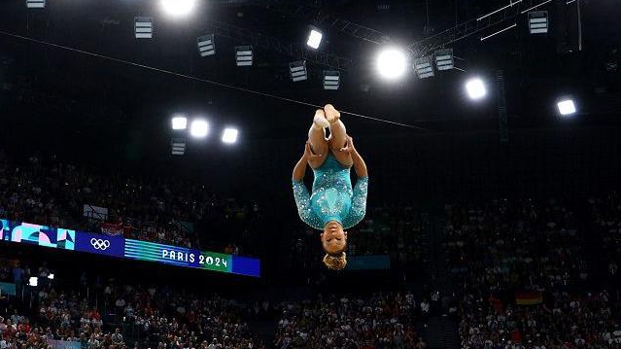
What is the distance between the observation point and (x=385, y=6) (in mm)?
25498

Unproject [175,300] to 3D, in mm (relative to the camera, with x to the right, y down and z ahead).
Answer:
(-4671, 4374, 30368)

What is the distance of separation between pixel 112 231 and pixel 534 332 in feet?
46.4

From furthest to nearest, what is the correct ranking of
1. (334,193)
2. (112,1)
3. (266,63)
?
(266,63), (112,1), (334,193)

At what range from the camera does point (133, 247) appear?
94.6 feet

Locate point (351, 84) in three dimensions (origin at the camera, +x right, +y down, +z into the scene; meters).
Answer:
(1.33, -2.92, 28.66)

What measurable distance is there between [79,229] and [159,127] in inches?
227

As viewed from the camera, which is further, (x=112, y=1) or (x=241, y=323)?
(x=241, y=323)

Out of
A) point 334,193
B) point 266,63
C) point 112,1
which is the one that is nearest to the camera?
point 334,193

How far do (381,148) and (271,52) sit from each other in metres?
8.73

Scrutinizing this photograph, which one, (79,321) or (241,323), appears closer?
(79,321)

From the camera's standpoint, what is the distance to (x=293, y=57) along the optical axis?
1017 inches

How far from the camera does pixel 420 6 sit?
25395 mm

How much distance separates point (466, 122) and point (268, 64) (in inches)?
366

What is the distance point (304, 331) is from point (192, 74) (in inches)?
363

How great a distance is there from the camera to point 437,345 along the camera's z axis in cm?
2894

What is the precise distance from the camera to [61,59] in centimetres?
2860

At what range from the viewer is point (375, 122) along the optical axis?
3222cm

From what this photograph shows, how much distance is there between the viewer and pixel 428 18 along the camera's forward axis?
23497mm

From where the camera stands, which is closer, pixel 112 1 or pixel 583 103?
pixel 112 1

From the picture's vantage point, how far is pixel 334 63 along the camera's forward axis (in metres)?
25.2

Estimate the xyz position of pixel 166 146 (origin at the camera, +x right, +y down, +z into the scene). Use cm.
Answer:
(-556, -108, 3431)

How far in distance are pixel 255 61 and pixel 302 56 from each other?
118 inches
